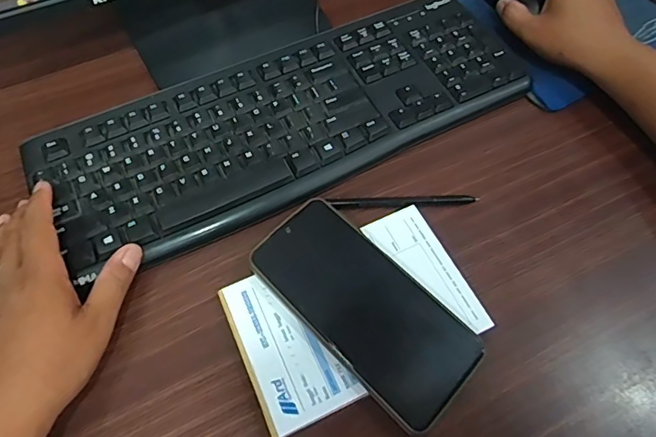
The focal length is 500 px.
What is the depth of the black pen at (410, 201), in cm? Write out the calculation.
Edge pixels: (330, 204), (477, 200)
Actual span across the view ≈ 11.9 cm
Apparent span = √((477 - 330)² + (204 - 200)²) = 147 px
Depth = focal length · actual span / apparent span = 500 · 11.9 / 147 = 40.5 cm
